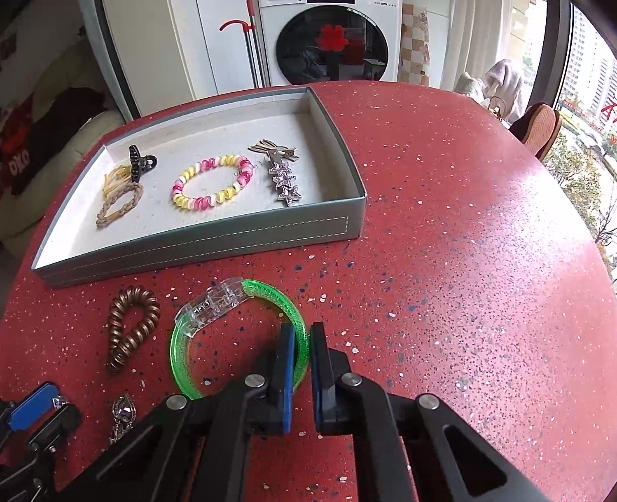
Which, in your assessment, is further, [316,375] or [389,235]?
[389,235]

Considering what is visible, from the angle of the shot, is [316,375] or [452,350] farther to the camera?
[452,350]

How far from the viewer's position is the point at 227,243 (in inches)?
5.82

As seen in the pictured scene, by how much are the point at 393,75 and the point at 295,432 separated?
1329 millimetres

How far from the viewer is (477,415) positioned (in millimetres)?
94

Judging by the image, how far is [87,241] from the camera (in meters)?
0.180

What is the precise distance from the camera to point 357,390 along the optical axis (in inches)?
2.64

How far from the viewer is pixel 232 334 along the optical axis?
0.131 metres

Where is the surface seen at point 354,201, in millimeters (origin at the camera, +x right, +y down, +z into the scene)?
(25, -27, 135)

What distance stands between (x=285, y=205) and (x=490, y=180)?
20.8 centimetres

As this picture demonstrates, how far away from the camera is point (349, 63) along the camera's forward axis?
933 mm

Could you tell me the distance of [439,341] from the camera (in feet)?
0.401

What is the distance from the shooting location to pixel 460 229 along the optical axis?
167 mm

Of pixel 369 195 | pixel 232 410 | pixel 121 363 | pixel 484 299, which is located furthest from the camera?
pixel 369 195

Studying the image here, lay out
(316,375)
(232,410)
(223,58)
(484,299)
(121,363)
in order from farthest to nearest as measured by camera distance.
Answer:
(223,58) > (484,299) > (121,363) > (316,375) > (232,410)

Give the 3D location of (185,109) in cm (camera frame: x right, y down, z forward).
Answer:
(-20.5, -24.5, 34.6)

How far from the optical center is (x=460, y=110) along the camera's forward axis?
0.308m

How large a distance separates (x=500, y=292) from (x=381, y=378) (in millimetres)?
105

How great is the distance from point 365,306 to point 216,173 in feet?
0.553

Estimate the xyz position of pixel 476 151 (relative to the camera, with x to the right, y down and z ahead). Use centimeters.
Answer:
(19.9, -12.0, 23.5)

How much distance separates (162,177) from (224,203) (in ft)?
0.324

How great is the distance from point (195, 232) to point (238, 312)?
0.172ft

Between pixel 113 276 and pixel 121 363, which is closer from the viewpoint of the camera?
pixel 121 363
